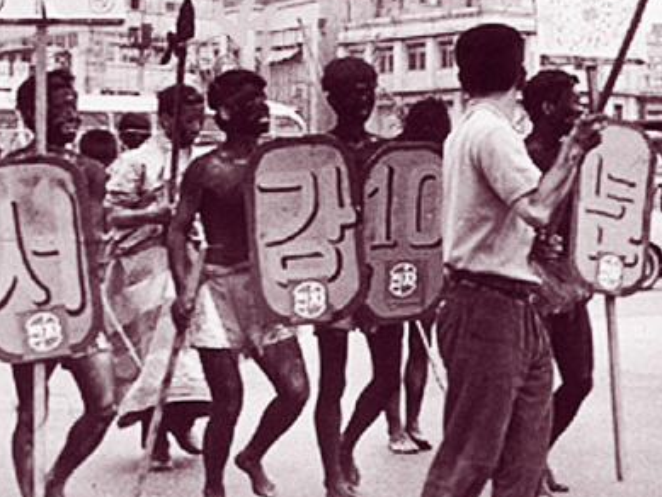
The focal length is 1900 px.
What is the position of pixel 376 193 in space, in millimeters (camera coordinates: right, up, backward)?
(182, 219, -7520)

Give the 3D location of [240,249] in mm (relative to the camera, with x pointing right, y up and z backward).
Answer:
(-349, -3, -7370)

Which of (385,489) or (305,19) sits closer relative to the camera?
(385,489)

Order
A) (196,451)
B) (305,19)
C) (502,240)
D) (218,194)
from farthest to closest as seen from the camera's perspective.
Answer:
(305,19) > (196,451) > (218,194) > (502,240)

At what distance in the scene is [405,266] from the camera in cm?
760

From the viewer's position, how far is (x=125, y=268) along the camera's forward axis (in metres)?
8.58

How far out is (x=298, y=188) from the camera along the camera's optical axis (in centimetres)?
723

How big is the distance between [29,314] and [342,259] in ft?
4.08

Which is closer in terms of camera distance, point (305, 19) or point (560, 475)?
point (560, 475)

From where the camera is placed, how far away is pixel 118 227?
7.80 metres

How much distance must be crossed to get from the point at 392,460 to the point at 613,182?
169 cm

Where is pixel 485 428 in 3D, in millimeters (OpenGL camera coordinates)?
(452, -524, -5518)

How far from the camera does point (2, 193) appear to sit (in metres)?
6.89

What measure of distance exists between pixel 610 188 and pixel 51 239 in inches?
100

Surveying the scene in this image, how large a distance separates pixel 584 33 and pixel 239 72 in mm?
4405

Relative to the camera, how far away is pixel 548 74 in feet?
24.7

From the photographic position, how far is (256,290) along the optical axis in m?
7.23

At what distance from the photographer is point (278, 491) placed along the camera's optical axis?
25.8 feet

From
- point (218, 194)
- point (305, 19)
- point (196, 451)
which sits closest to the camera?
point (218, 194)

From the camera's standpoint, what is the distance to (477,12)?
70990mm

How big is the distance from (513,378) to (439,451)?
0.32 meters

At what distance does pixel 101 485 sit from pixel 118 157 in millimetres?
2146

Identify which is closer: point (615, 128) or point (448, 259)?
point (448, 259)
